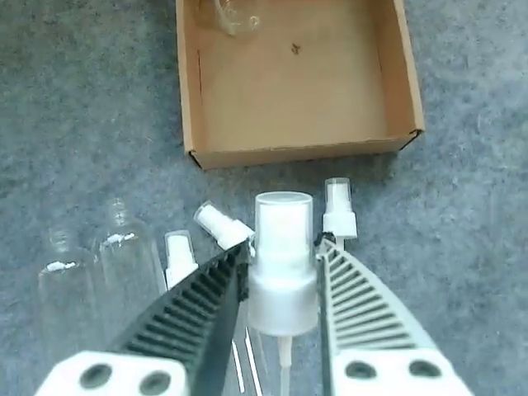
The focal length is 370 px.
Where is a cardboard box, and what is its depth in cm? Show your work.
Position in the image: (297, 152)
Edges: (180, 85), (415, 69)
Apparent size = √((415 − 180)² + (85 − 69)²) = 236 px
Actual size ≈ 15.3 cm
Distance from the camera = focal length × actual size ÷ apparent size = 370 × 15.3 ÷ 236 = 24.0 cm
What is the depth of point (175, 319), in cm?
9.4
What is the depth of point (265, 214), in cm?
12.1
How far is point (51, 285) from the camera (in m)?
0.267
